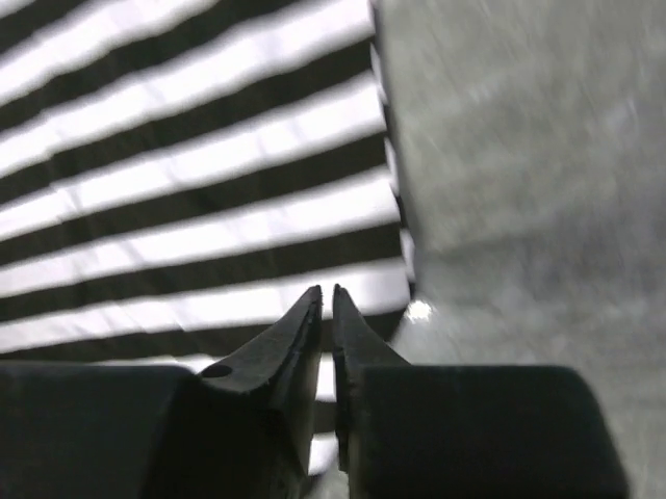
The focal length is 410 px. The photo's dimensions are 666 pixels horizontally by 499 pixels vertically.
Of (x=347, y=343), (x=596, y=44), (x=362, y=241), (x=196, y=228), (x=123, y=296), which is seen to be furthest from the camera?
(x=123, y=296)

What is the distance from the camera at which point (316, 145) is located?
0.187m

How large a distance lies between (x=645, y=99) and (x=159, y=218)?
0.227 meters

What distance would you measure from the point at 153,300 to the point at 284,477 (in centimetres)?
17.6

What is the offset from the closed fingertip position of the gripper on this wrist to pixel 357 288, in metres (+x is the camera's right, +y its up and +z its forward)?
(0.013, -0.001, 0.047)

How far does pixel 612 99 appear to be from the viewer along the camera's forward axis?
14.6 cm

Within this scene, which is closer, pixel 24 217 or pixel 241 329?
pixel 241 329

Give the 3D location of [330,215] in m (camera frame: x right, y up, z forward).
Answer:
(-0.005, 0.015, 0.192)

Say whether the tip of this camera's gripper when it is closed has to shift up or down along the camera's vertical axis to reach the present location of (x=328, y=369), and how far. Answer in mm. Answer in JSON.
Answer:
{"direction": "down", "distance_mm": 45}

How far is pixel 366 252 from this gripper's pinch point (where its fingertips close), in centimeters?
4.7

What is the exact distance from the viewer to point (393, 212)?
0.182 metres

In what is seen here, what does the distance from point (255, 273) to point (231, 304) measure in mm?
25

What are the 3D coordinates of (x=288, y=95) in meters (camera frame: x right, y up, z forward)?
(-0.024, 0.069, 0.186)

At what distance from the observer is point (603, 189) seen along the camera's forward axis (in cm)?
15.3

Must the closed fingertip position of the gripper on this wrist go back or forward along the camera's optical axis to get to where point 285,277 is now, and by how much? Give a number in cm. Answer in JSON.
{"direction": "forward", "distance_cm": 5.9}

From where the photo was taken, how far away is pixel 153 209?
8.93 inches

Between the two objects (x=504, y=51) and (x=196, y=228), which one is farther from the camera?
(x=196, y=228)

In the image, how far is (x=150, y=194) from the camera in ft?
0.739

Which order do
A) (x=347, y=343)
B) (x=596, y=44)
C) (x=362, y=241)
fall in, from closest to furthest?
(x=347, y=343), (x=596, y=44), (x=362, y=241)

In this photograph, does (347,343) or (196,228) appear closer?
(347,343)

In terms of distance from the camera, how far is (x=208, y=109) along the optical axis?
20.2cm

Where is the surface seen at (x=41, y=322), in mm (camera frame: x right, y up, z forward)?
(-209, -53, 282)

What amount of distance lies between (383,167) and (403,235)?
0.102 feet

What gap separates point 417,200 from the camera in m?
0.177

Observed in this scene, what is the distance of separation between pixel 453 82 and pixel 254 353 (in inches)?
5.20

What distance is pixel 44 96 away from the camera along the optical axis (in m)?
0.235

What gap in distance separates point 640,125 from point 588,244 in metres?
0.046
